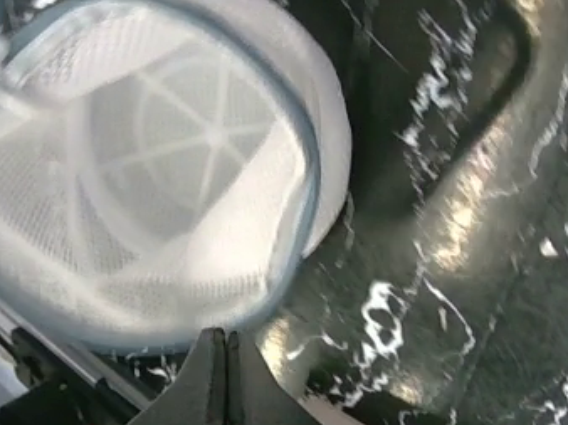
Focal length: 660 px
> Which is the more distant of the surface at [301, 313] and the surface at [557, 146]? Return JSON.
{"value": "surface at [301, 313]"}
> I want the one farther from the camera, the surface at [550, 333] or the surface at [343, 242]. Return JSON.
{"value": "surface at [343, 242]"}
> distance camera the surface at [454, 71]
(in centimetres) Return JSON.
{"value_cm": 28.7}
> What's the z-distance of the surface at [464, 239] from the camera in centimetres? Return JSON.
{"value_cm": 30.8}
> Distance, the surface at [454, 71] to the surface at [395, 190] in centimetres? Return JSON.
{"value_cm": 6.3}
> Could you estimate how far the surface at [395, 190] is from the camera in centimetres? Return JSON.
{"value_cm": 32.3}
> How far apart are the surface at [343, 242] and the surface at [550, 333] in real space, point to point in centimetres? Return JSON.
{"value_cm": 11.0}
